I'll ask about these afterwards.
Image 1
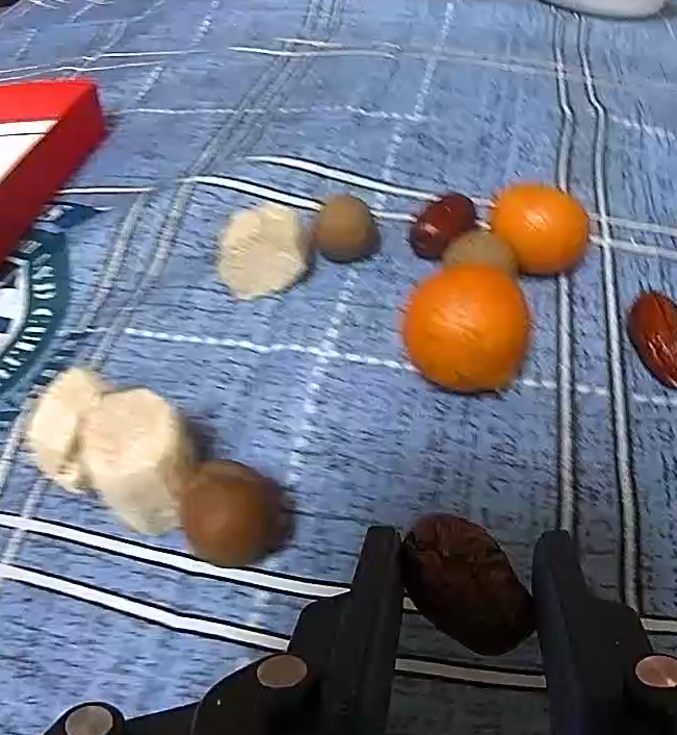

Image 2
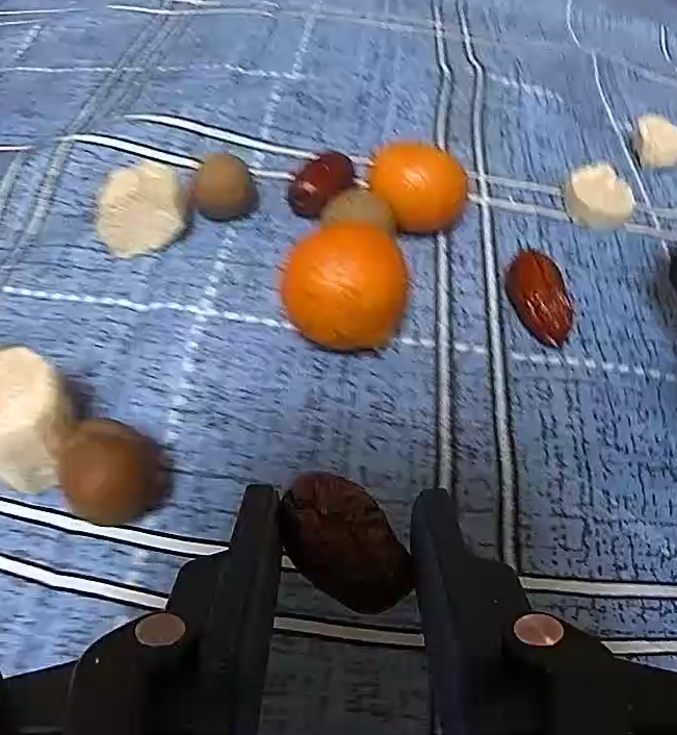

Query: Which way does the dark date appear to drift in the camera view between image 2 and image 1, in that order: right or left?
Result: Right.
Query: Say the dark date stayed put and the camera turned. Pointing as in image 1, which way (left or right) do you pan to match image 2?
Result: Right.
